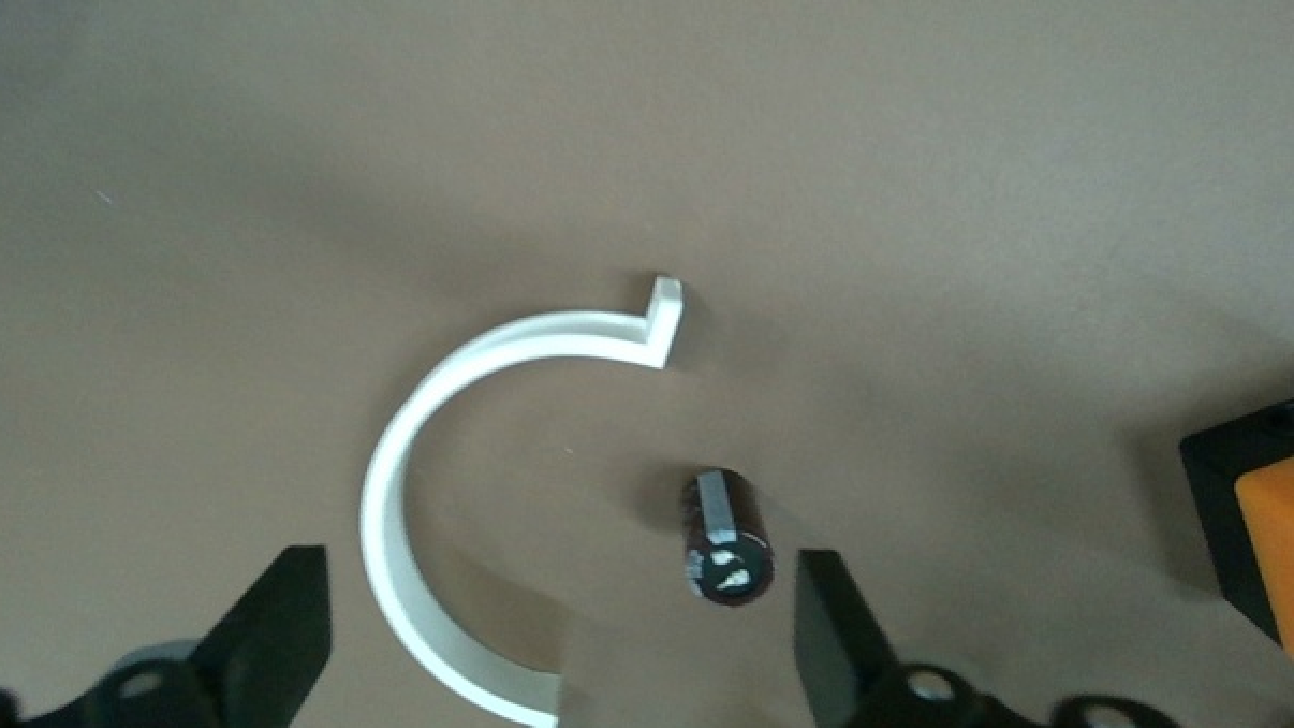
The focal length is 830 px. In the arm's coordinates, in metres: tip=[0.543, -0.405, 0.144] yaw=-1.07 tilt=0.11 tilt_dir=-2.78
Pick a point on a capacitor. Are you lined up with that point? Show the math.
Capacitor: at (724, 540)
Spot straight below the gripper: (592, 374)
Error right in the image ~ 0.044 m
Error up in the image ~ -0.042 m
Image right, in the arm's axes = (cos(yaw), sin(yaw)) = (cos(-1.07), sin(-1.07)) = (0.480, -0.877)
Image up, in the arm's axes = (-sin(yaw), cos(yaw)) = (0.877, 0.480)
Move = error right * image right + error up * image up = 0.044 * (0.480, -0.877) + (-0.042) * (0.877, 0.480) = (-0.016, -0.059) m
Goal = tip + move = (0.543, -0.405) + (-0.016, -0.059) = (0.527, -0.464) m
Length of the move = sqrt((-0.016)**2 + (-0.059)**2) = 0.061 m
Lined up (within 0.02 m)? 0.061 >= 0.02, so no
